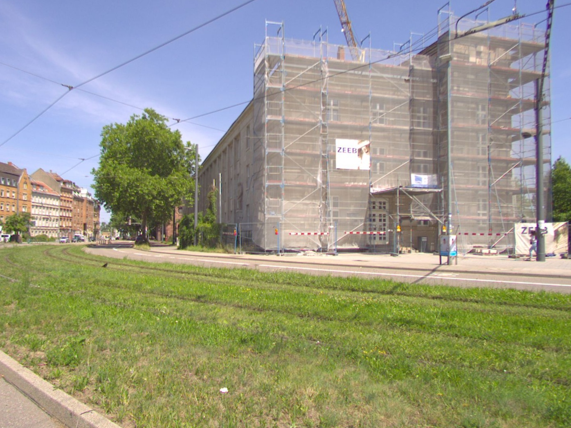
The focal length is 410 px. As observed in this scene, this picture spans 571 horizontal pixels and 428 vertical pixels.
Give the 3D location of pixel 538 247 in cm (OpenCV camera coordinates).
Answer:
(1293, 170, 2280)

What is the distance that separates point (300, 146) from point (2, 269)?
1895cm

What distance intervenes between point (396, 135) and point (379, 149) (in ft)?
5.21

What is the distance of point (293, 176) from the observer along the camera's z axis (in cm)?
2774

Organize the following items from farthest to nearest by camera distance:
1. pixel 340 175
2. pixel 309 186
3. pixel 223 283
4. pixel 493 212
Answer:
pixel 493 212 > pixel 340 175 > pixel 309 186 > pixel 223 283

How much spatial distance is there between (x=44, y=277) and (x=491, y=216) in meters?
27.3

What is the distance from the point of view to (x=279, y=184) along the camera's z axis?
25.8 metres

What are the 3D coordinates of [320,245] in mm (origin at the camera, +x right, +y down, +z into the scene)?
(2176, 1949, 26457)

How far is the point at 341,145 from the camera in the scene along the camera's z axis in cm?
2736

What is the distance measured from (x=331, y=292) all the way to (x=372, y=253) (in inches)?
722

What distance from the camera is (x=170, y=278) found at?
12275 mm

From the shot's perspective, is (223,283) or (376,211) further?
(376,211)

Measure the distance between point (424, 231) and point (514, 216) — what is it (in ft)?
18.5

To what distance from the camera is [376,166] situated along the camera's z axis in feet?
98.9

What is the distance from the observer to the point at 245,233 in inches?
1441

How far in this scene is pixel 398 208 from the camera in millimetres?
24889

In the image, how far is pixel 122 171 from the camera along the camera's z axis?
148ft

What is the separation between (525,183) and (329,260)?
53.9 feet

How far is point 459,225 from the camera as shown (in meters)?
27.4

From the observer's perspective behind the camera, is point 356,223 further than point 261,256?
Yes

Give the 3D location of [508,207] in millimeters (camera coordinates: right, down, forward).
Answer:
(15875, -401, 31507)

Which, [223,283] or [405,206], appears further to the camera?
[405,206]

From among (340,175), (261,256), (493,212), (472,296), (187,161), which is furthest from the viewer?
(187,161)
